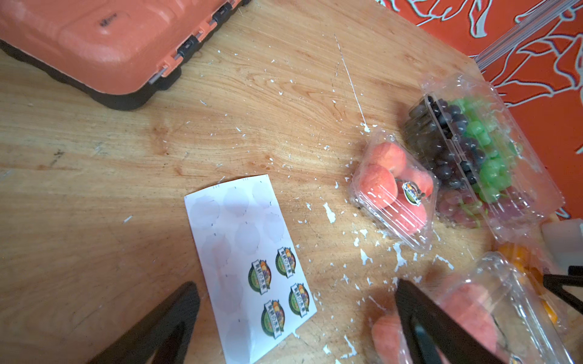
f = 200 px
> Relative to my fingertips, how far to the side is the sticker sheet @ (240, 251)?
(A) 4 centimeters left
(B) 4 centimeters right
A
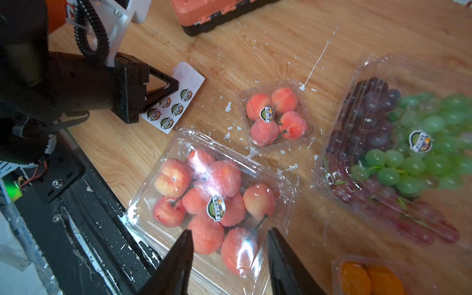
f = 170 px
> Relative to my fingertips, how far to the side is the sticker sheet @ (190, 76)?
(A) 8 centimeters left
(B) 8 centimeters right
A
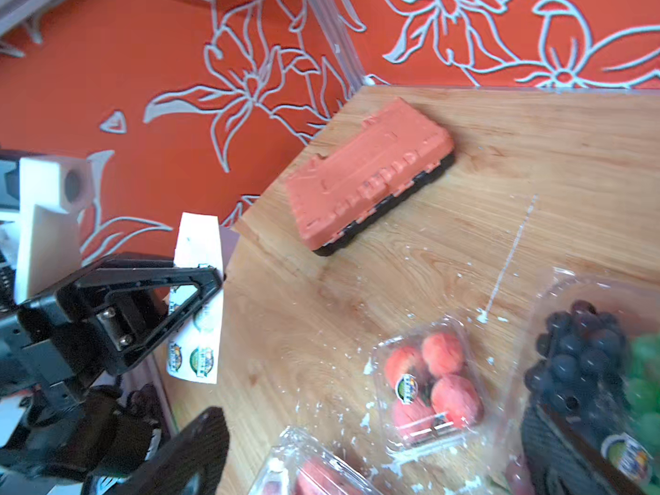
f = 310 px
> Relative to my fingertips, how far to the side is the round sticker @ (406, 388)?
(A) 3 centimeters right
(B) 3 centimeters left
A
